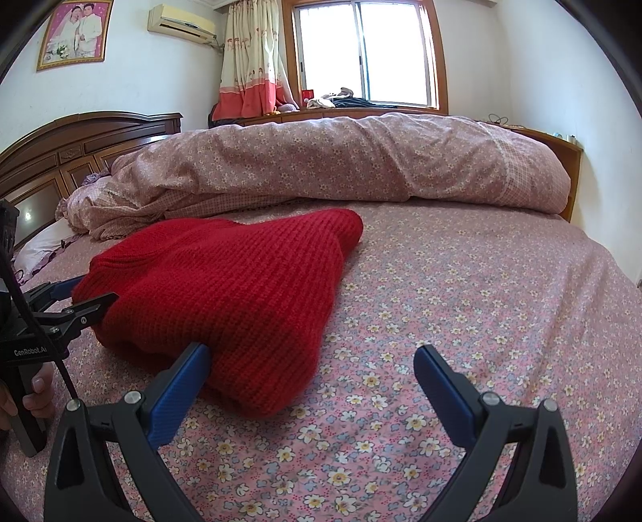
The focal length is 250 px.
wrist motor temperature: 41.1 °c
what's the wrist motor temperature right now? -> the wrist motor is at 41.1 °c.
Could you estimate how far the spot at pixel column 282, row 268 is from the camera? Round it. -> About 0.14 m.
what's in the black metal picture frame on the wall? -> the frame is actually gold-coloured, and it holds a picture of two people dressed in white.
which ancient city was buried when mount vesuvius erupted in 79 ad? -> pompeii was buried by that eruption, along with nearby towns like herculaneum.
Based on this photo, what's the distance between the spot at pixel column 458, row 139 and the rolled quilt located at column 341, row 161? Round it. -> Somewhere around 0.26 m.
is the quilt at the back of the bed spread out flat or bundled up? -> it's bundled up in a long roll across the bed.
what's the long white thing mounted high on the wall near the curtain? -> it's an air conditioner unit.
